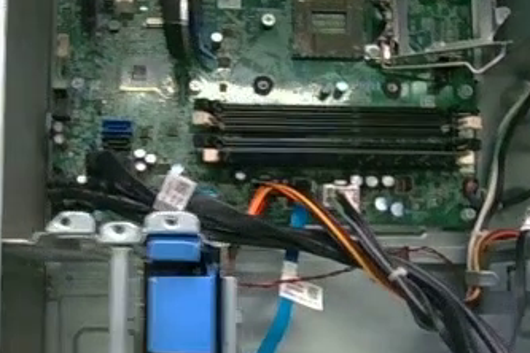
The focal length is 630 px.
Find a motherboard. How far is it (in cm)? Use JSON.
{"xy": [265, 16], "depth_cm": 36.1}
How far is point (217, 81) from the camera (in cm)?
36.1
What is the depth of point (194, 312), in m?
0.213
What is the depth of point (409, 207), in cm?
35.9
